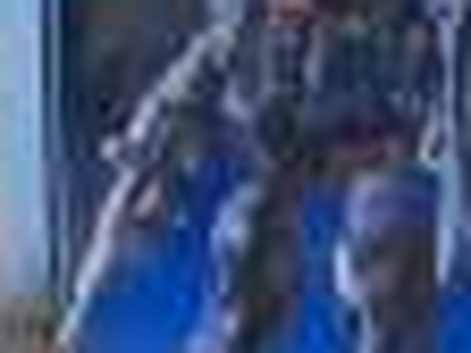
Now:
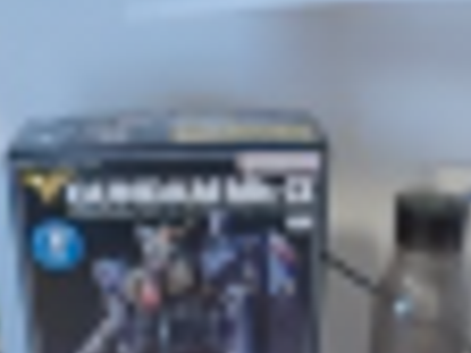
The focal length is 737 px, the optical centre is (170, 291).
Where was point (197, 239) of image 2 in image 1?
out of view
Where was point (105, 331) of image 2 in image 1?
[200, 56]
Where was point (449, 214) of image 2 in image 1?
out of view
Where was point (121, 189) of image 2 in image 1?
out of view
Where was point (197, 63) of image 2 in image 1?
out of view
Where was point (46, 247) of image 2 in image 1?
out of view
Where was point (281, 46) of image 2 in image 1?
out of view
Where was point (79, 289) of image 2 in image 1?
out of view
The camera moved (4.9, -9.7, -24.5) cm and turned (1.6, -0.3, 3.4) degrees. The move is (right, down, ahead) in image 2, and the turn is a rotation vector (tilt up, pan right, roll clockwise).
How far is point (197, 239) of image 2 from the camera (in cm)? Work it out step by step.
In image 1: out of view, so can't triangulate
Depth by eye ≈ 45.1 cm
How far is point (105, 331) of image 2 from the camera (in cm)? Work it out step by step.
In image 1: (200, 56)
Lens distortion: too large to triangulate
Depth by eye ≈ 48.0 cm
